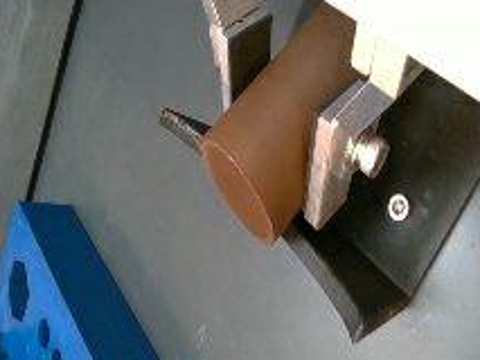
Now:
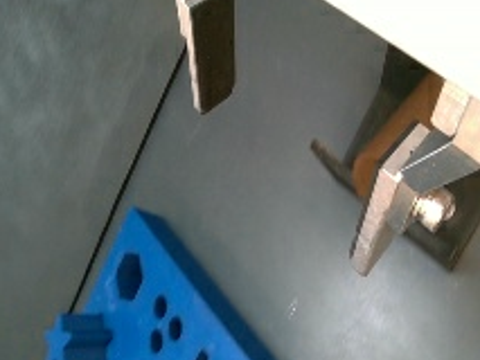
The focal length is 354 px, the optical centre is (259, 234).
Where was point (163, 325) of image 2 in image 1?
[47, 357]
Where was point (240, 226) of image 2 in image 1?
[144, 219]
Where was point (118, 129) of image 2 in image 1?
[15, 97]
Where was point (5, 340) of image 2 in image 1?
out of view
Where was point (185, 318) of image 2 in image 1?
[65, 354]
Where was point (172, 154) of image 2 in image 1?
[78, 123]
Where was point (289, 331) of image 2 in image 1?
out of view
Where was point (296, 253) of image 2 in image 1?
[204, 260]
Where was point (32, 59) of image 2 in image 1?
out of view
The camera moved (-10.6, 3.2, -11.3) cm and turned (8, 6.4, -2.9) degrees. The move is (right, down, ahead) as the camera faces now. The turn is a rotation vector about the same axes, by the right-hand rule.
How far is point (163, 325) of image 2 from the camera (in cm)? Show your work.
In image 1: (47, 357)
Lens distortion: small, but non-square pixels can throw off triangulation
Depth ≈ 36.0 cm
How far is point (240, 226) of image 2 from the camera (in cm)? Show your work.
In image 1: (144, 219)
Lens distortion: small
Corrected for the turn = (144, 219) rotated by (-8, -6.4, 2.9) degrees = (98, 262)
Disparity in x = 98 - 240 = -142 px
Pixels from centre = 98 - 259 = -161 px
Depth = (focal length · move right - pixels from centre · move ahead) / disparity = (354 · (-10.6) - (-161) · (-11.3)) / (-142) = (-3752.4 - 1819.3) / (-142) = -5571.7 / (-142) = 39.2 cm
